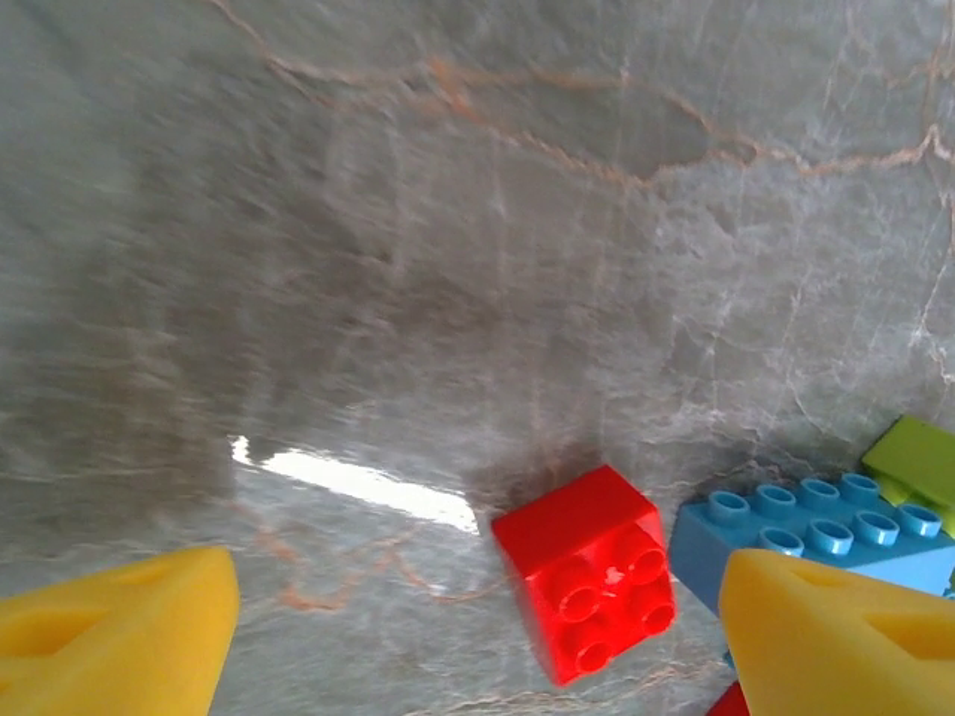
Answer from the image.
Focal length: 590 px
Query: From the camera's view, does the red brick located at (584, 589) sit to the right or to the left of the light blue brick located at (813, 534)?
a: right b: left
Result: b
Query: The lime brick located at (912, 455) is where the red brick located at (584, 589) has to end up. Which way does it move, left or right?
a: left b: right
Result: b
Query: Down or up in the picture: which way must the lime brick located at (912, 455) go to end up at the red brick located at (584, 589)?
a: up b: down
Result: b
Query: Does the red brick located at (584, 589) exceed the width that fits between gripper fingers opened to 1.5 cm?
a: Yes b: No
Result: a
